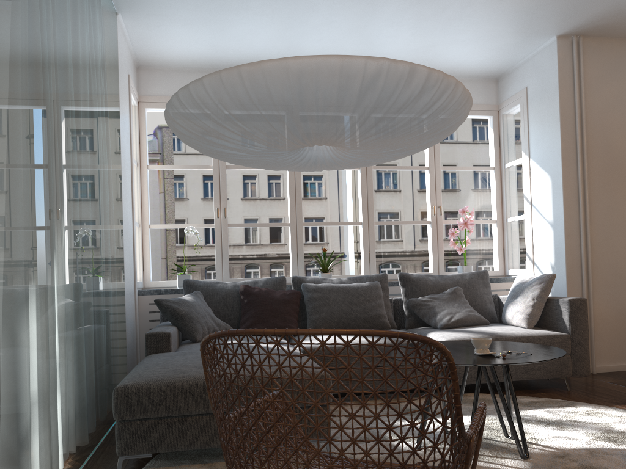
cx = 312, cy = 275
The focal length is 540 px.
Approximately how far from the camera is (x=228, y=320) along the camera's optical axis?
4.13 m

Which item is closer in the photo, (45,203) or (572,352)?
(45,203)

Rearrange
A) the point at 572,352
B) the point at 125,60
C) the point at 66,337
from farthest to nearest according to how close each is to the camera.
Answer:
the point at 125,60 → the point at 572,352 → the point at 66,337

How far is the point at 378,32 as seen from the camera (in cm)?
428

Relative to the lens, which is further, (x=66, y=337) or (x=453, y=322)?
(x=453, y=322)

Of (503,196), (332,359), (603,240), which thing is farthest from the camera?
(503,196)

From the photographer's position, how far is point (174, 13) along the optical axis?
12.7 feet

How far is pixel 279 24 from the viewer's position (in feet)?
13.5

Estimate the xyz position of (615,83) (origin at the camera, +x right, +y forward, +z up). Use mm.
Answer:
(2548, 4547, 1615)

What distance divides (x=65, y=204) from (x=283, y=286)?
222cm

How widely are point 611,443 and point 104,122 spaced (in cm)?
326

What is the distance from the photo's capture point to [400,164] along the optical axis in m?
54.6

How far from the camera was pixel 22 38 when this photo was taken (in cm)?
189

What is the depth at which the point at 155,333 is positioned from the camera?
3262mm

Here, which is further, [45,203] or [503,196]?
[503,196]

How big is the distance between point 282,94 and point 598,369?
12.3 ft

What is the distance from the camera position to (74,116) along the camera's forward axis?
257cm

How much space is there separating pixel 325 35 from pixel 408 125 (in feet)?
7.79

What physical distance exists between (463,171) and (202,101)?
5383 centimetres

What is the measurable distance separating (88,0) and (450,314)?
316 centimetres

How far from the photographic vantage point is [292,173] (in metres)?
5.01

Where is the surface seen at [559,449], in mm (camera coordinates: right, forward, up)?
(1135, 2493, -806)

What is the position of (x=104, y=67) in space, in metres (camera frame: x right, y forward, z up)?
(-1.29, 3.35, 1.29)
